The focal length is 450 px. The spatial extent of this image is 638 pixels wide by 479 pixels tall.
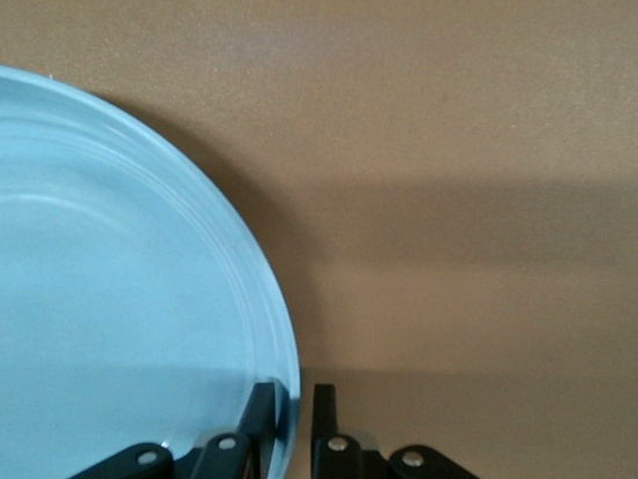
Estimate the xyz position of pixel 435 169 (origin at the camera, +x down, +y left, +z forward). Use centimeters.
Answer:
(-2.4, -4.0, 15.4)

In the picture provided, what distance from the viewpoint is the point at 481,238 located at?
158 mm

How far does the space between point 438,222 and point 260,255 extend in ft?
0.209

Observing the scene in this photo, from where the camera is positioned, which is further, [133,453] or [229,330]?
[229,330]

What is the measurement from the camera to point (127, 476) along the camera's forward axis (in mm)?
103

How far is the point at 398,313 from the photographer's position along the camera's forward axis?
164 mm

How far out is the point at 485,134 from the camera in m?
0.151

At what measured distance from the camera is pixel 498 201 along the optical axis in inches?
6.10

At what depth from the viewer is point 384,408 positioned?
17.2 cm

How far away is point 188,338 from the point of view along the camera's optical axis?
0.161m

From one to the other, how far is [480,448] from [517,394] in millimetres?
27

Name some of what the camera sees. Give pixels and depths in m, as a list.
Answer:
- blue plate [94, 293]: 0.160 m

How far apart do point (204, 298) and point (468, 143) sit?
10.6 cm

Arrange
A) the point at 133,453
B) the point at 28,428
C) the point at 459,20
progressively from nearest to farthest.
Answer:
1. the point at 133,453
2. the point at 459,20
3. the point at 28,428

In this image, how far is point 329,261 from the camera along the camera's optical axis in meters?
0.162

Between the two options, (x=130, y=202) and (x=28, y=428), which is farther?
(x=28, y=428)

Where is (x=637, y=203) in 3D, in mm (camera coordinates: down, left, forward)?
(-13, -112, 153)
